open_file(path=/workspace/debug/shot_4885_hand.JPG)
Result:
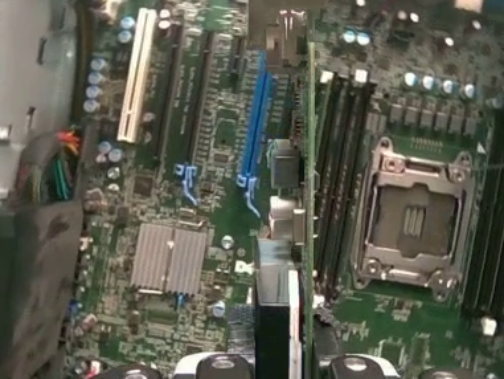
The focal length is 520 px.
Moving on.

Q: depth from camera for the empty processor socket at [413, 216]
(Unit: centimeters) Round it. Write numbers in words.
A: thirty-five centimetres
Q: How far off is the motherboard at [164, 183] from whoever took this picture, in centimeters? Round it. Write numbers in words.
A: thirty-five centimetres
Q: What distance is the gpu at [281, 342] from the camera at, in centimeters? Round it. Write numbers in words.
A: twelve centimetres
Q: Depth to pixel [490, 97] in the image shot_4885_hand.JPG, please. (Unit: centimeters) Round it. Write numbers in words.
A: thirty-five centimetres
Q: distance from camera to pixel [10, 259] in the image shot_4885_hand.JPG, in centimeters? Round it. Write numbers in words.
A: twenty-three centimetres
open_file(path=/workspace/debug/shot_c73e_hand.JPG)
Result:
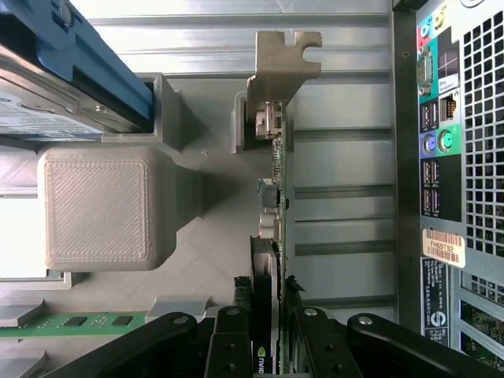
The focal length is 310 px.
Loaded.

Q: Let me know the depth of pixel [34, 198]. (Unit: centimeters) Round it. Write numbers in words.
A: nineteen centimetres
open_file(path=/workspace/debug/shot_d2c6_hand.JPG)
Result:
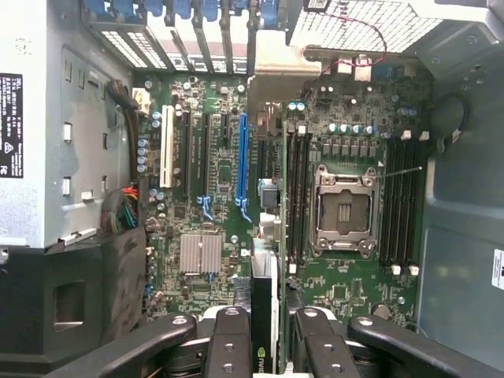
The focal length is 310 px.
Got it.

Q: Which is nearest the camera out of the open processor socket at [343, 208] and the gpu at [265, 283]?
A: the gpu
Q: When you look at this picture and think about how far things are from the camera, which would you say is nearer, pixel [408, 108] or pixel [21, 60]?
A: pixel [21, 60]
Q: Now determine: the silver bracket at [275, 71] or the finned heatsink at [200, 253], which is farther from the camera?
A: the finned heatsink
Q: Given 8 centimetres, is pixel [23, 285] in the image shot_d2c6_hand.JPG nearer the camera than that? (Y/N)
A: N
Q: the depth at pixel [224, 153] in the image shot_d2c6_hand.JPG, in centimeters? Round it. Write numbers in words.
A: thirty-four centimetres
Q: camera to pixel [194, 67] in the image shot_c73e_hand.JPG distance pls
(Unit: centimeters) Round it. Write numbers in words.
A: twenty-one centimetres
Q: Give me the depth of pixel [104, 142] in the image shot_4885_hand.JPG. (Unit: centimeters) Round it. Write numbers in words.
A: thirty-four centimetres
